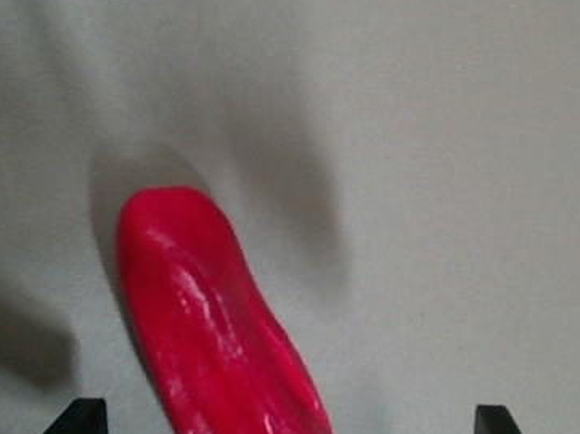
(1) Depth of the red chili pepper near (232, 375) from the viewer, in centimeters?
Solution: 14.3 cm.
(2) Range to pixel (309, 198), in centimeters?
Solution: 16.8 cm.
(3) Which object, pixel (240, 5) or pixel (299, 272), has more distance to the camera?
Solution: Pixel (299, 272).
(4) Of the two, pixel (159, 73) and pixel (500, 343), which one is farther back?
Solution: Pixel (500, 343).
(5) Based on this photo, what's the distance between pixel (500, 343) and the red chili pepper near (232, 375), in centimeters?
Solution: 11.3 cm.
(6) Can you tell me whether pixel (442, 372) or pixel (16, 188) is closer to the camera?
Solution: Pixel (16, 188).
